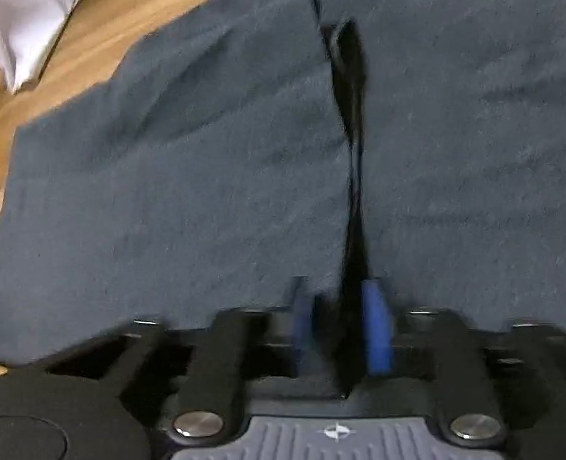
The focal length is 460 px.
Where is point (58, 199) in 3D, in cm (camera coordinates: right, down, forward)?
(-15.5, -1.7, 30.4)

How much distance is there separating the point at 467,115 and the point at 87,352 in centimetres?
15.7

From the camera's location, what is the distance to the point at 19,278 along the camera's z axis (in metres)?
0.308

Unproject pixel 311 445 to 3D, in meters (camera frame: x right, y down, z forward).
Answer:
(0.003, 0.028, 0.057)

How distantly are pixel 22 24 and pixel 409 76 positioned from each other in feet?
1.553

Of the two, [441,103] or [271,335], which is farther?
[441,103]

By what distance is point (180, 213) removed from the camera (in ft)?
0.767

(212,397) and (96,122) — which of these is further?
(96,122)

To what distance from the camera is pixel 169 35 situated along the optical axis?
0.898 feet

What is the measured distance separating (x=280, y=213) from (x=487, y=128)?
0.303ft

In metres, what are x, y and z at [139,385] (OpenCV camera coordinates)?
(-0.024, 0.026, 0.073)

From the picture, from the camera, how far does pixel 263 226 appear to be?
20.7 cm

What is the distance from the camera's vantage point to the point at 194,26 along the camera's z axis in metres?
0.269

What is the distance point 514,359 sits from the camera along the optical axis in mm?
75

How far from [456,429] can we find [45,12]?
0.548 m

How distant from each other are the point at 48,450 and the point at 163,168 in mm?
209

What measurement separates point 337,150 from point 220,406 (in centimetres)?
14.7

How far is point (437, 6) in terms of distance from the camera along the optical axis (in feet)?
0.601

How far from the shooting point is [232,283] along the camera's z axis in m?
0.206

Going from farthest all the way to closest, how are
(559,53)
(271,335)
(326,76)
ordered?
(326,76)
(559,53)
(271,335)

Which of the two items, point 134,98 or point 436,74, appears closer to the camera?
point 436,74

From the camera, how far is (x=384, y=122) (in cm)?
19.0

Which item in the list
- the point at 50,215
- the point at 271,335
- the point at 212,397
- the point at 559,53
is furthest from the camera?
the point at 50,215
